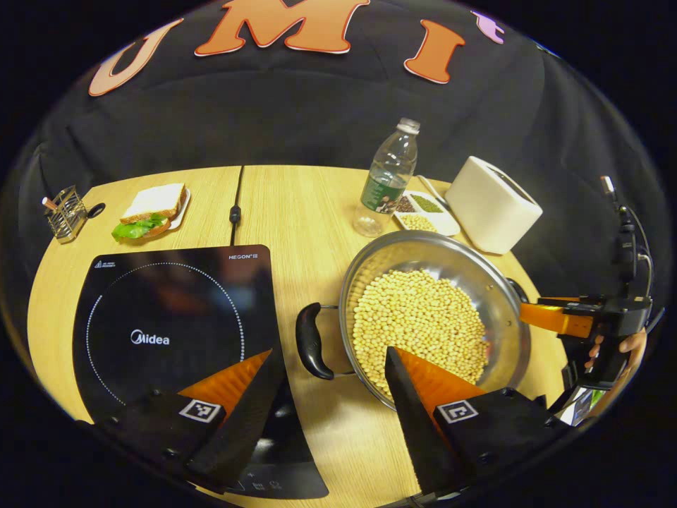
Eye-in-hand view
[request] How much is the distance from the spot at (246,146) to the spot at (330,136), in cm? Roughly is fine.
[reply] 20
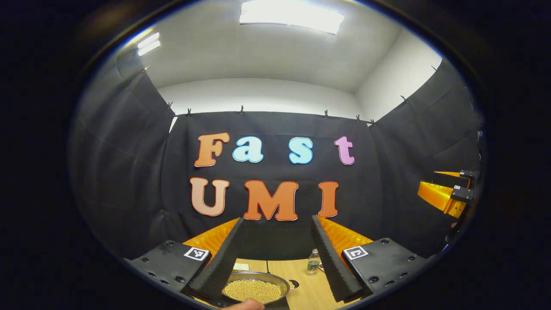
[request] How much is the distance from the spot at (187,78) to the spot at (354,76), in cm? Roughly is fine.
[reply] 378
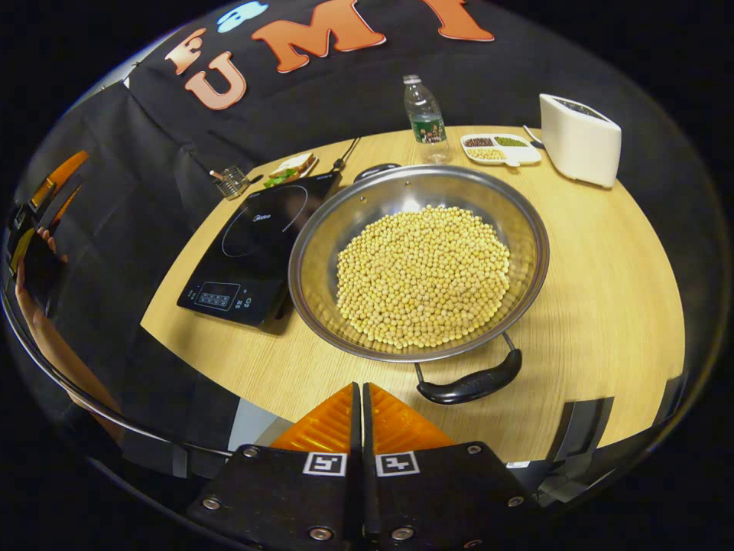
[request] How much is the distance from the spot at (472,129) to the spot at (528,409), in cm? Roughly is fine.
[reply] 67
